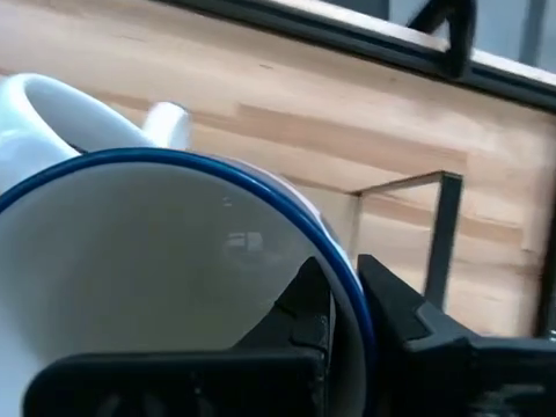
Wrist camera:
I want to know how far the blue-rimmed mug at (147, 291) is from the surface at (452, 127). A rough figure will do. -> 34 cm.
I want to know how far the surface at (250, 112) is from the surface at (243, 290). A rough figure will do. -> 25 cm.
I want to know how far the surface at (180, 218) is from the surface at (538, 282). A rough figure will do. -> 39 cm.
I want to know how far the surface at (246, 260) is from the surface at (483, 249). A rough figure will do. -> 32 cm.
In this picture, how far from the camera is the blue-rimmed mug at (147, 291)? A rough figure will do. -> 12 cm.
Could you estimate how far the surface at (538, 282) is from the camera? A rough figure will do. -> 36 cm.
